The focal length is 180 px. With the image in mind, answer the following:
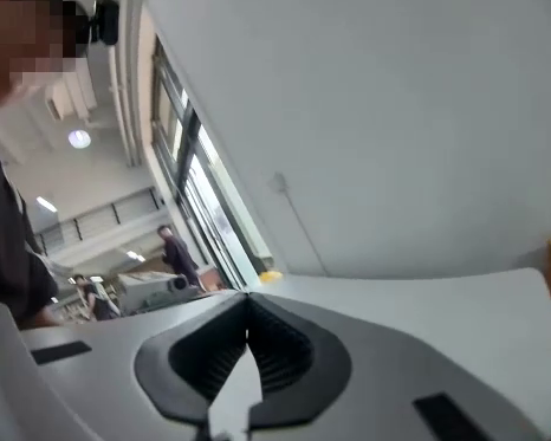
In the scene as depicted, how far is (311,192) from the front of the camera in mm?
790

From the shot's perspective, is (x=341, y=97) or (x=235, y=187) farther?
(x=235, y=187)

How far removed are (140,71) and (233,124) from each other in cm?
308.2

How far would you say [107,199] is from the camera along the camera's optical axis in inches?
145.29

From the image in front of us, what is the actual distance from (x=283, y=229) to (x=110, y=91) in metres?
4.856

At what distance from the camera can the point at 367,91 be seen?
1.477 feet

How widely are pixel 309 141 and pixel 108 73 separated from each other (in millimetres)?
4587

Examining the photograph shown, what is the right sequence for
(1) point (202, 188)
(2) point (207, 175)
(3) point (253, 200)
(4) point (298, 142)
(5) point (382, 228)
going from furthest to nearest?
(1) point (202, 188) → (2) point (207, 175) → (3) point (253, 200) → (4) point (298, 142) → (5) point (382, 228)

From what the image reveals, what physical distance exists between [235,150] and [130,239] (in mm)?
5026

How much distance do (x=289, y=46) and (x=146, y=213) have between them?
214.72 inches

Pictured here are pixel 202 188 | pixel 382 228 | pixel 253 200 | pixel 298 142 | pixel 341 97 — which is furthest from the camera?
pixel 202 188

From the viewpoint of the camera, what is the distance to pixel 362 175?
59.9 centimetres

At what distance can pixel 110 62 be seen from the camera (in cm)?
153.3

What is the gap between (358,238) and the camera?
71.1 cm

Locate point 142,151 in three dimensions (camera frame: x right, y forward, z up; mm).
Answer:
(-3711, 3946, 1912)

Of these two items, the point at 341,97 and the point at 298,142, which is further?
the point at 298,142

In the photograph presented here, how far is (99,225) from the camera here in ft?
11.759

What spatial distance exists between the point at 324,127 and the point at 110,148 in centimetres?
624.2

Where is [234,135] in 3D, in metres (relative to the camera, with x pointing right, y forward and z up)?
(-0.239, 0.991, 0.519)

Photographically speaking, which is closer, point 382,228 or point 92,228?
point 382,228

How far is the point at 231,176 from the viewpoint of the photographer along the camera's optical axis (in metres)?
1.161

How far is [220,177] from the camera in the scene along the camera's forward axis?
6.590 ft

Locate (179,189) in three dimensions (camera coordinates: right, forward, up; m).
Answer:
(-1.908, 3.183, 0.598)
